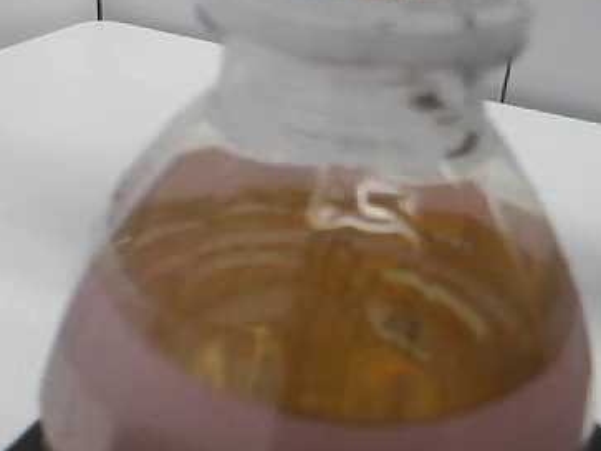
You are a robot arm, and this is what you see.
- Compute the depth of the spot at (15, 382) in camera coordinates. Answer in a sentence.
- Looking through the camera, the spot at (15, 382) is about 29.8 cm away.
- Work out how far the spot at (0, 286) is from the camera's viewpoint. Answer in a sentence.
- The image puts the spot at (0, 286) at a depth of 34.6 cm.
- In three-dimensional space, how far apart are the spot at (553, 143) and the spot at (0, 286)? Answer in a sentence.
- The distance of the spot at (553, 143) from the spot at (0, 286) is about 35.7 cm.
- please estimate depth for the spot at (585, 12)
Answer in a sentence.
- The camera sees the spot at (585, 12) at a depth of 56.5 cm.
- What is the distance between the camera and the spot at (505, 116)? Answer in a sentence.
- The spot at (505, 116) appears at a camera distance of 56.4 cm.
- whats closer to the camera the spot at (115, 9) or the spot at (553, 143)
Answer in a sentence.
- Between the spot at (115, 9) and the spot at (553, 143), the lens is nearest to the spot at (553, 143).
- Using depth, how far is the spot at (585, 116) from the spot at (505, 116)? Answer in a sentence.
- The distance separating the spot at (585, 116) and the spot at (505, 116) is roughly 7.2 cm.
